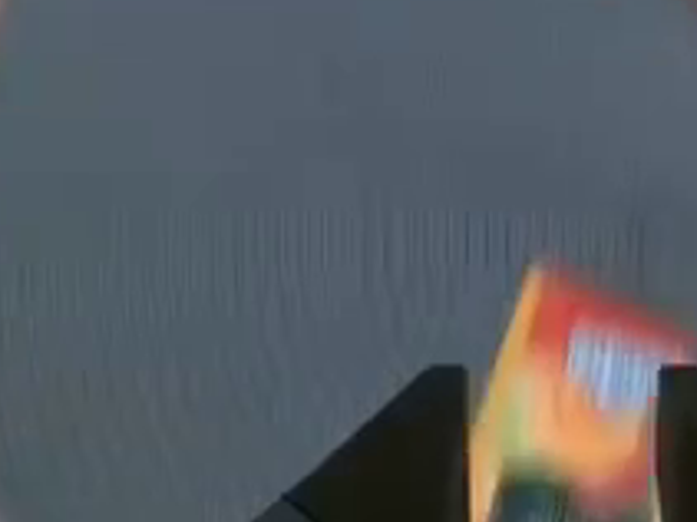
[request] From this vantage point, how far off is the packet at pixel 569,470? I need it in centimeters. No need to be exact.
[reply] Along the camera's viewing axis, the packet at pixel 569,470 is 27 centimetres out.
[request] Estimate the camera's range to the point at 358,147. I need it in centimeters. No need to be exact.
[reply] In camera coordinates, the point at 358,147 has a depth of 27 centimetres.
[request] How far off is the point at 358,147 from the packet at pixel 569,470? I need it in centimeters. No need to be exact.
[reply] Measured point to point, the packet at pixel 569,470 and the point at 358,147 are 10 centimetres apart.
